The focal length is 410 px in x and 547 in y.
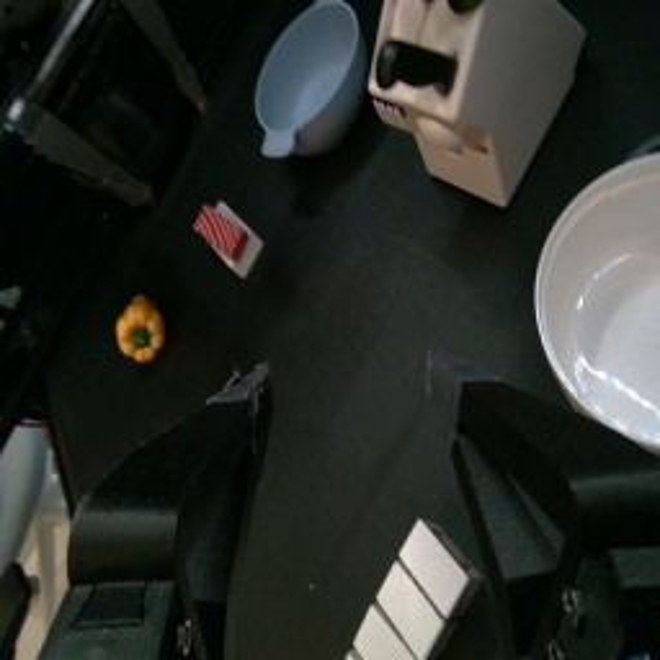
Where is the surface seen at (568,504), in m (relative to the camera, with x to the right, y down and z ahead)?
(0.043, 0.024, 0.073)

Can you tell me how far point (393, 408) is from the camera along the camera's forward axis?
302 mm

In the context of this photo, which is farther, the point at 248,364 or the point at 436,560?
the point at 248,364

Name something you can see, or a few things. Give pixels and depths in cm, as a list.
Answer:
- red box (228, 238): 41.8 cm

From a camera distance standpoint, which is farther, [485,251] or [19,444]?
[19,444]

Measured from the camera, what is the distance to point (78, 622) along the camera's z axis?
0.067 metres

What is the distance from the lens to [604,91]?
0.288 metres

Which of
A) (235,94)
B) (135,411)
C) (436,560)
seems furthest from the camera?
(235,94)

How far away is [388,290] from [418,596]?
17.5cm

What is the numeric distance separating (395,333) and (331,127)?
170 mm

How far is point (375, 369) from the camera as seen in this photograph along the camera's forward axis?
1.050ft

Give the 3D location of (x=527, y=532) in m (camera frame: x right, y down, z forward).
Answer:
(0.052, 0.041, 0.106)

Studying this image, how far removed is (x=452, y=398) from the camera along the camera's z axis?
0.125 m

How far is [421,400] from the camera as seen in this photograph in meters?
0.293

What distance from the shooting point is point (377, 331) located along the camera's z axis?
12.98 inches

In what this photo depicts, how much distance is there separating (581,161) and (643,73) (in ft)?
0.196

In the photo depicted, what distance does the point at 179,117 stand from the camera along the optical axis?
583mm

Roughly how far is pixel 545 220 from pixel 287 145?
230mm
